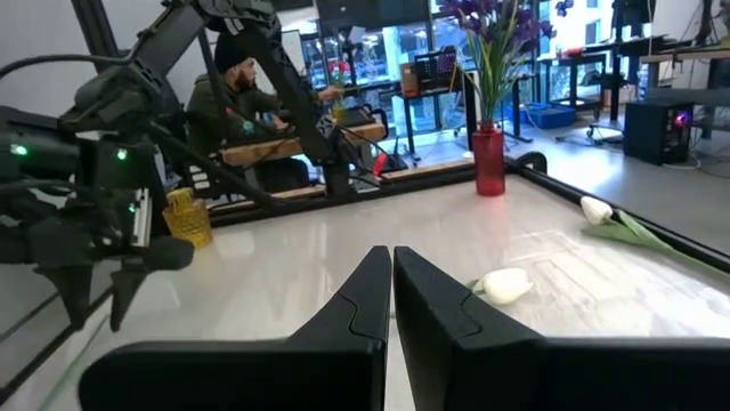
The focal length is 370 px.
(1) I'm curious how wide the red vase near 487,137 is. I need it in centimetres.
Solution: It measures about 5.2 cm.
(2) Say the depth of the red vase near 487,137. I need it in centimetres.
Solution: Around 64.5 cm.
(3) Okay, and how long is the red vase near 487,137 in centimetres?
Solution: I'd put the red vase near 487,137 at 13.5 cm.
